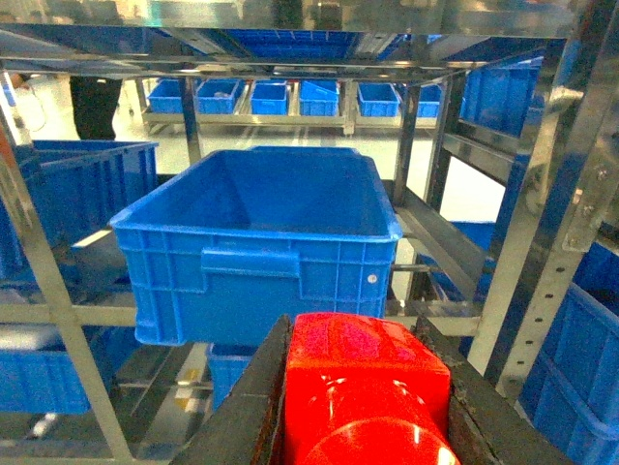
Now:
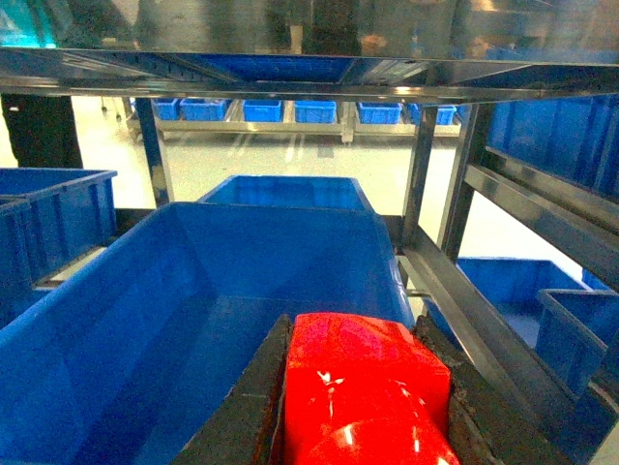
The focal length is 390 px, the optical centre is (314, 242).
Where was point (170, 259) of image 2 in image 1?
[218, 190]
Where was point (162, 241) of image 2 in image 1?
[213, 175]
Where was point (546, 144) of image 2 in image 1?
[501, 115]
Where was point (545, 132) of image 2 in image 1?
[502, 103]
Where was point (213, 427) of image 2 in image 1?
on the gripper
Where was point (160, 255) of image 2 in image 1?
[212, 184]
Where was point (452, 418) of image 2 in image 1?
on the gripper
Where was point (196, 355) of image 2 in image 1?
hidden
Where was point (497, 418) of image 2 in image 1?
on the gripper
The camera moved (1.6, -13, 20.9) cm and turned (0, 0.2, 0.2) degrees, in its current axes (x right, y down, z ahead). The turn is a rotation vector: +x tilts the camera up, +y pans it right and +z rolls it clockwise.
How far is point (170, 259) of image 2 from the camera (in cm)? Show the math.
Match in image 1: (218, 190)
Lens distortion: small
Without the rotation = (218, 190) rotated by (0, -0.2, -0.2) degrees = (216, 190)
Shift in y = 190 - 259 = -69 px
Pixels from centre = 190 - 242 = -52 px
Depth = (focal length * move down - pixels from centre * move ahead) / shift = (390 * (-13) - (-52) * 20.9) / (-69) = (-5070 - (-1086.8)) / (-69) = -3983.2 / (-69) = 57.7 cm
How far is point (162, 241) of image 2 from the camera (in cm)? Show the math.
Match in image 1: (213, 175)
Lens distortion: small
Without the rotation = (213, 175) rotated by (0, -0.2, -0.2) degrees = (211, 175)
Shift in y = 175 - 241 = -66 px
Pixels from centre = 175 - 242 = -67 px
Depth = (focal length * move down - pixels from centre * move ahead) / shift = (390 * (-13) - (-67) * 20.9) / (-66) = (-5070 - (-1400.3)) / (-66) = -3669.7 / (-66) = 55.6 cm
